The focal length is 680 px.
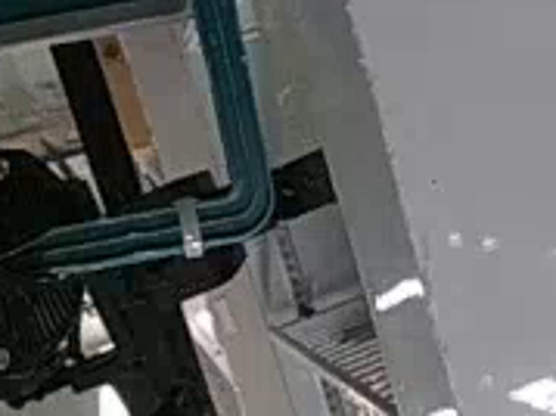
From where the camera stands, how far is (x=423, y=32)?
16.0 centimetres

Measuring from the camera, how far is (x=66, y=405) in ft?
2.426

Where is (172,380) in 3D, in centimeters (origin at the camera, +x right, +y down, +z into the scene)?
(-5.7, 9.4, 36.1)

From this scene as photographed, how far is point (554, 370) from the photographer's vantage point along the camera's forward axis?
0.170 meters

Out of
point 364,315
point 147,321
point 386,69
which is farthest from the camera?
point 364,315

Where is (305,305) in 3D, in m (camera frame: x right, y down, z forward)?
(0.028, 0.098, 0.664)

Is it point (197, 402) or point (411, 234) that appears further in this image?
point (197, 402)

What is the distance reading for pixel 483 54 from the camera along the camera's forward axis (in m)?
0.164

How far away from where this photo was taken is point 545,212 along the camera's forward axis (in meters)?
0.169

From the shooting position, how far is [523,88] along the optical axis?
167 mm

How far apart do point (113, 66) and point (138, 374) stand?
1.339 ft

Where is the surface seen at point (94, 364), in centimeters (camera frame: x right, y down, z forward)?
(-9.7, 8.3, 35.3)

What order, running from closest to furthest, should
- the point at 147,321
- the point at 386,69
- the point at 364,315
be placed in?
the point at 386,69, the point at 147,321, the point at 364,315

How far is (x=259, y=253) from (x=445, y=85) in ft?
1.713

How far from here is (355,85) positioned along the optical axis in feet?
0.541

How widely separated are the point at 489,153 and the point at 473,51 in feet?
0.081

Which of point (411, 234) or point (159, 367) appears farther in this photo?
point (159, 367)

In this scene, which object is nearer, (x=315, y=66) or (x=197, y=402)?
(x=315, y=66)

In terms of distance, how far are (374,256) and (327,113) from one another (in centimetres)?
4.1

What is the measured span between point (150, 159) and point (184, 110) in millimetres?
61

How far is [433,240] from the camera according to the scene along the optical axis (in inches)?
6.34

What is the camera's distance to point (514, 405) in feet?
0.549

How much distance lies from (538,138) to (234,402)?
1.908 feet
